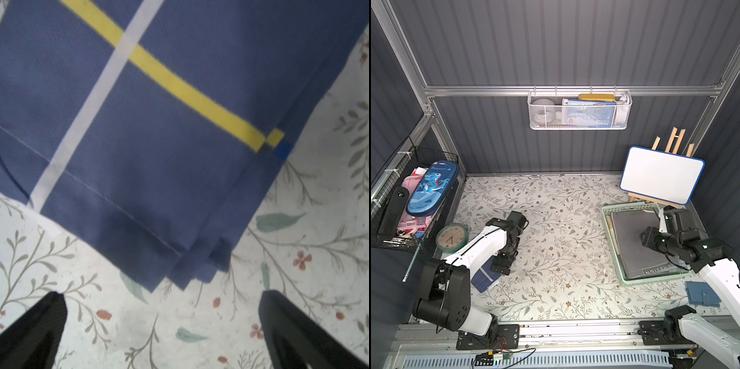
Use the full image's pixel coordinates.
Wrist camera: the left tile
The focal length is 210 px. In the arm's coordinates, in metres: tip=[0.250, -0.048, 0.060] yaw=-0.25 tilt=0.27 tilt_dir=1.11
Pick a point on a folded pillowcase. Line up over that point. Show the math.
Folded pillowcase: at (136, 143)
Going straight down, the gripper lands at: (156, 259)
Error right in the image ≈ -0.011 m
Error up in the image ≈ 0.065 m
Image right, in the arm's axes = (cos(yaw), sin(yaw)) = (cos(-0.25), sin(-0.25)) = (0.969, -0.247)
Image up, in the arm's axes = (-sin(yaw), cos(yaw)) = (0.247, 0.969)
Move = error right × image right + error up × image up = -0.011 × (0.969, -0.247) + 0.065 × (0.247, 0.969) = (0.005, 0.066) m
Goal = tip + move = (0.250, -0.048) + (0.005, 0.066) = (0.255, 0.018) m
Length of the move = √(0.005² + 0.066²) = 0.066 m
Already lined up (within 0.02 m)? 0.066 ≥ 0.02, so no
